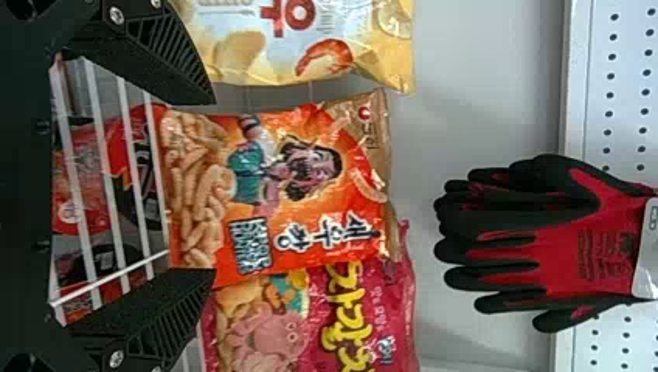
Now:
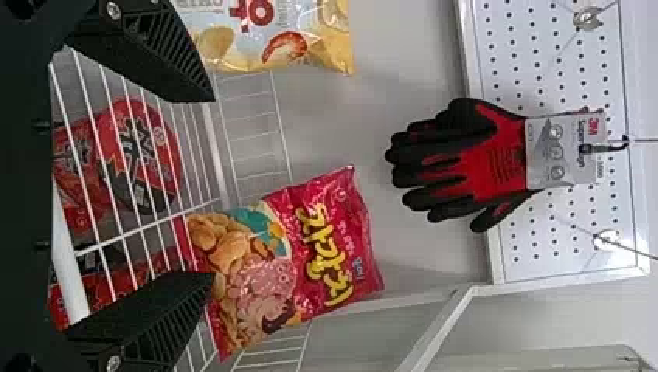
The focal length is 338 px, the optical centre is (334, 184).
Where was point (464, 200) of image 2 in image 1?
[530, 293]
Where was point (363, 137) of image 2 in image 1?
[414, 171]
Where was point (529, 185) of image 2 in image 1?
[636, 290]
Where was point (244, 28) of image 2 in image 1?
[278, 33]
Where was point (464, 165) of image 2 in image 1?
[539, 246]
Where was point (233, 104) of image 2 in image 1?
hidden
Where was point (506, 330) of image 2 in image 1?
out of view
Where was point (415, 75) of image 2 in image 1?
[492, 101]
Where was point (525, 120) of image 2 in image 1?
[648, 198]
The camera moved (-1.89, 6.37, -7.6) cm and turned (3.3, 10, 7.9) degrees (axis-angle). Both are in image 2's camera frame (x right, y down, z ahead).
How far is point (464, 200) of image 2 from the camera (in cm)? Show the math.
In image 1: (530, 293)
Lens distortion: small
Corrected for the turn = (530, 293) rotated by (-3.3, -10, -7.9) degrees = (474, 282)
Disparity in y = 282 - 200 = 82 px
Pixels from centre = 282 - 184 = 98 px
Depth = (focal length · move down - pixels from centre · move ahead) / disparity = (338 · 6.37 - 98 · (-7.6)) / 82 = (2153.06 - (-744.8)) / 82 = 2897.86 / 82 = 35.3 cm
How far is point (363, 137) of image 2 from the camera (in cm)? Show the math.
In image 1: (414, 171)
Lens distortion: small
Corrected for the turn = (414, 171) rotated by (-3.3, -10, -7.9) degrees = (353, 184)
Disparity in y = 184 - 137 = 47 px
Pixels from centre = 184 - 184 = 0 px
Depth = (focal length · move down - pixels from centre · move ahead) / disparity = (338 · 6.37 - 0 · (-7.6)) / 47 = (2153.06 - 0) / 47 = 2153.06 / 47 = 45.8 cm
